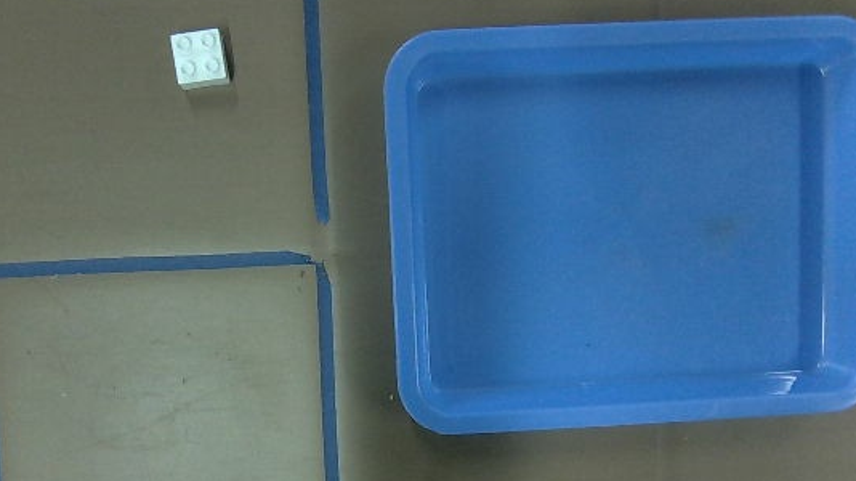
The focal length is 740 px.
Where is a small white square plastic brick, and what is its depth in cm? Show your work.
Pixel: (199, 53)
Endpoints: (195, 31), (204, 85)
Size in pixels = √((204 − 195)² + (85 − 31)²) = 55 px
Real size ≈ 3.5 cm
Distance = focal length × real size ÷ size in pixels = 740 × 3.5 ÷ 55 = 47.1 cm
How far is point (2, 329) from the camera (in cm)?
52.0
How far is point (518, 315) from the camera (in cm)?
52.7
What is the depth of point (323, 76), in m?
0.509
